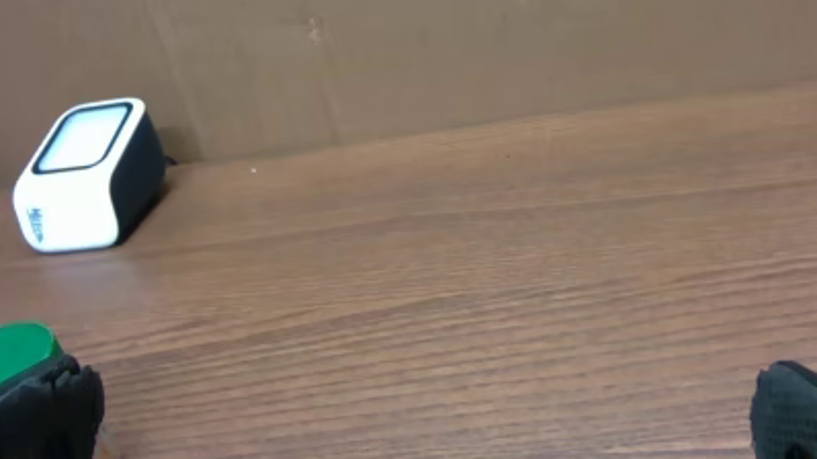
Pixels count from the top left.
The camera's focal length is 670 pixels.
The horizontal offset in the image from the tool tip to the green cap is 19.7 centimetres left.
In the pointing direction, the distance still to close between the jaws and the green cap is 16.0 centimetres.
